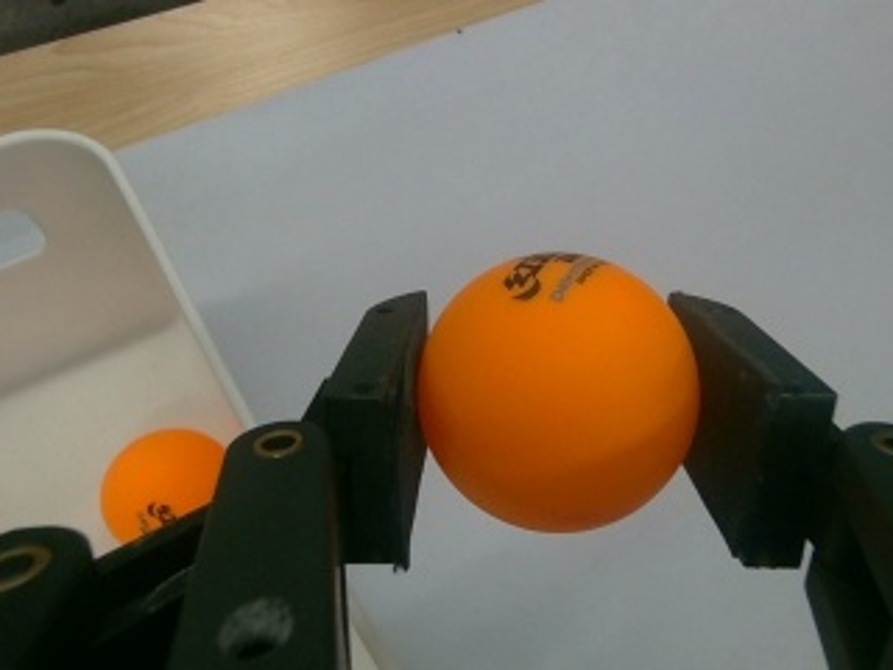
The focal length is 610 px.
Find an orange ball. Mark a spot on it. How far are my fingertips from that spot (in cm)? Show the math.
Where the fingertips would meet: pixel (539, 345), depth: about 11.2 cm
Orange ball: pixel (556, 392), depth: about 7.8 cm
Forward = object depth - fingertip depth = 7.8 - 11.2 = -3.4 cm
Right of the fingertips: about -0.1 cm
Down from the fingertips: about 0.5 cm
Total distance = sqrt(forward^2 + right^2 + down^2) = sqrt((-3.4)^2 + (-0.1)^2 + 0.5^2) = 3.4 cm
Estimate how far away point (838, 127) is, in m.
0.350
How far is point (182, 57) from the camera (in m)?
0.330
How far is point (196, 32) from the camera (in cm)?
33.9
